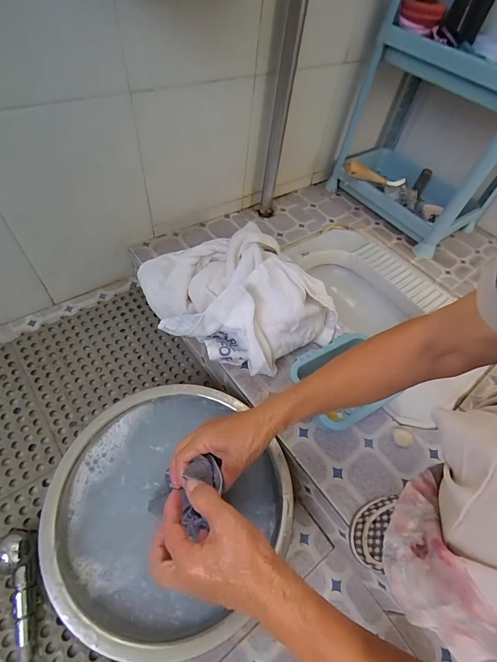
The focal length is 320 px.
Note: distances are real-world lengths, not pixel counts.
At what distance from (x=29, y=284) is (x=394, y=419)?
0.772 metres

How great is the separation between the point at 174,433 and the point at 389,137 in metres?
1.083

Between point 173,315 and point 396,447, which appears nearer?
point 396,447

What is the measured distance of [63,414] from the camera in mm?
590

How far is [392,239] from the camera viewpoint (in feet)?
2.843

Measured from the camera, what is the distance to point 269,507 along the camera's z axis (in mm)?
462

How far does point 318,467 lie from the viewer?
0.487m

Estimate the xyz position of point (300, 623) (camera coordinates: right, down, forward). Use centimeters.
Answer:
(3.7, 21.1, 23.3)

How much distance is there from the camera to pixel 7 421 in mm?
575

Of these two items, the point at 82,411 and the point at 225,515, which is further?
the point at 82,411

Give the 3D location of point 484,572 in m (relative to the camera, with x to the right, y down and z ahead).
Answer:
(0.097, 0.099, 0.132)

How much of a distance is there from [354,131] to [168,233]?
0.613 metres

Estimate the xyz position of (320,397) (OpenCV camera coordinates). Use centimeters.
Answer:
(8.5, 7.9, 38.1)

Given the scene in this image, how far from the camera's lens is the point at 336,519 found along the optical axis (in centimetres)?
47.1

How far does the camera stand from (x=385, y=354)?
0.372 m

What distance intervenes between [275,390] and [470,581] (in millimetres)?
418

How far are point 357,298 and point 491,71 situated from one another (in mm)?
496

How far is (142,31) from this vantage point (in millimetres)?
449

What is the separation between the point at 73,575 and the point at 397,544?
16.27 inches

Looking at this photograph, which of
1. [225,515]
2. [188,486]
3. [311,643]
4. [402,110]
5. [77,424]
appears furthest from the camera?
[402,110]

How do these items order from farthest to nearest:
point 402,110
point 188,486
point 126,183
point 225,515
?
point 402,110, point 126,183, point 188,486, point 225,515

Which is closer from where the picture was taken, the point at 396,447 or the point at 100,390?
the point at 396,447

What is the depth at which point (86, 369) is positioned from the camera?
646 millimetres
